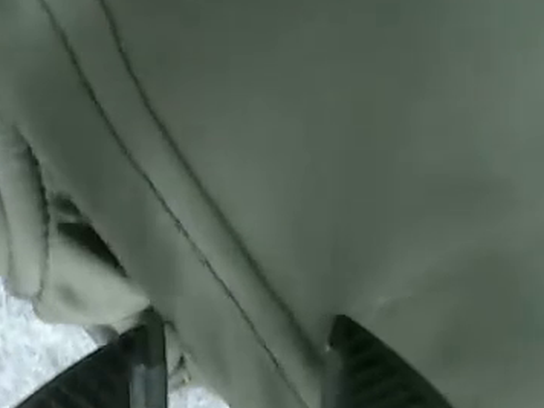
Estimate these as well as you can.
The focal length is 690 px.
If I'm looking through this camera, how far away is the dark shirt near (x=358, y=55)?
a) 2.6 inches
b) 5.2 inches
b)
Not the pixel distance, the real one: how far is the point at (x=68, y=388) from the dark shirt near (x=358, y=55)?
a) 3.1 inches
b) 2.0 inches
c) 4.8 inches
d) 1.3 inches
a)
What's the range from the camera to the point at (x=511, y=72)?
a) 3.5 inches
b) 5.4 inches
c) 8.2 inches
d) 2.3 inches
b)
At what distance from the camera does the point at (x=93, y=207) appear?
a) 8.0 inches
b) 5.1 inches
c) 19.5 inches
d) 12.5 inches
b)
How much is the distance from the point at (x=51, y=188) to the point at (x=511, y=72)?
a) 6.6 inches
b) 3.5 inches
b)
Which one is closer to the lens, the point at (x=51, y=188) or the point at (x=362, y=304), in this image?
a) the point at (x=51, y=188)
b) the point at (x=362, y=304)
a)
